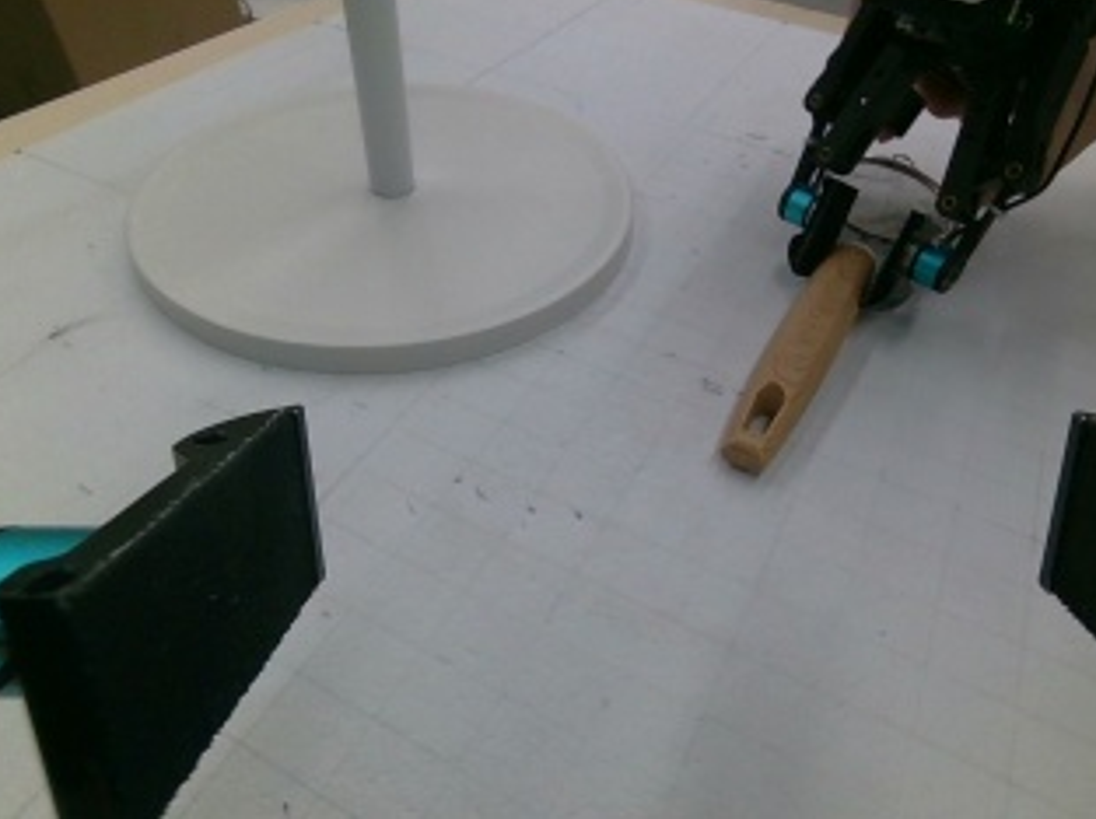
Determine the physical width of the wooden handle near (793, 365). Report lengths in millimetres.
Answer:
In reality, the wooden handle near (793, 365) is 21 millimetres wide.
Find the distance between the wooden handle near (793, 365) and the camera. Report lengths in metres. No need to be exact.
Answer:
The distance between the lens and the wooden handle near (793, 365) is 0.26 metres.
